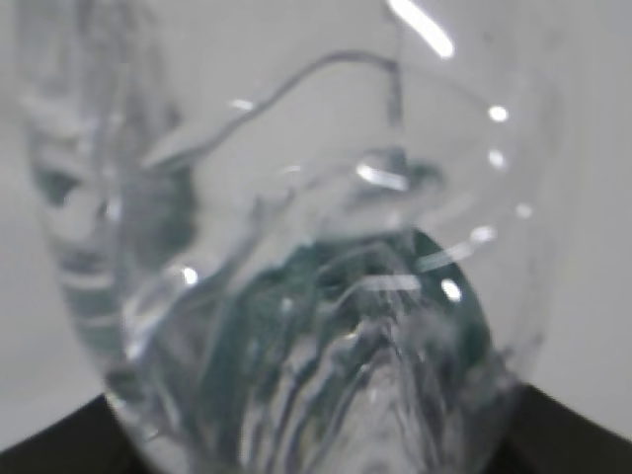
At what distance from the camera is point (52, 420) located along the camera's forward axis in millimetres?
252

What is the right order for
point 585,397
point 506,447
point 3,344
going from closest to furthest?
point 506,447 → point 3,344 → point 585,397

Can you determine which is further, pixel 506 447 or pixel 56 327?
pixel 56 327

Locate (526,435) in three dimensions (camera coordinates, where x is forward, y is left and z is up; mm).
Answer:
(66, -28, -29)

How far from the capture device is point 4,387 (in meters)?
0.23

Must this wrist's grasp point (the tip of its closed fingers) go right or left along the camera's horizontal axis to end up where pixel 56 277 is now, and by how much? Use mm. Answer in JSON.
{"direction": "left", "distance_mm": 133}

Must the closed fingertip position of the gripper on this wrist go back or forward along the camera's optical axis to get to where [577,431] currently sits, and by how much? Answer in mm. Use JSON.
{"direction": "back", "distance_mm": 53}

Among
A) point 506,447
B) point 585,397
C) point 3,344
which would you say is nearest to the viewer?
point 506,447

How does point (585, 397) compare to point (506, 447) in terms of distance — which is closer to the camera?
point (506, 447)

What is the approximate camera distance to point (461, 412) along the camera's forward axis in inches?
3.31

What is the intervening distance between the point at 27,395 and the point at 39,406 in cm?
1.0

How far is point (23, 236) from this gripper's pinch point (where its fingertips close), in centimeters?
18.0

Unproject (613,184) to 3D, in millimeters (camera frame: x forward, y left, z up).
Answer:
(338, -205, 24)

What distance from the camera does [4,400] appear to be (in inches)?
9.03

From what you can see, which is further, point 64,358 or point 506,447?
point 64,358

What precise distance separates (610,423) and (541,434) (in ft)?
1.10

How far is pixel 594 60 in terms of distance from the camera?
1.122 ft

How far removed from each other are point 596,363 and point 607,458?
0.32 metres

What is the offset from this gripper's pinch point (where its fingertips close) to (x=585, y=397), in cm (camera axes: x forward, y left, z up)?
(21.3, -18.4, -9.7)

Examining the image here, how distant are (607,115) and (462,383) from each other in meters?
0.33

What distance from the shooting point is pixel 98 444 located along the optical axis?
0.07 m

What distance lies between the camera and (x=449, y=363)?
0.09m

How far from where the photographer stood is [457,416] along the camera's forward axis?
8.6 centimetres

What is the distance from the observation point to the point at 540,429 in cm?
6.8

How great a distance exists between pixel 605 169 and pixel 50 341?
1.183 ft

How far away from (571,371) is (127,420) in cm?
33.9

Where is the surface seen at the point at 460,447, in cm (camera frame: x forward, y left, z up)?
(8.5, -2.5, -4.0)
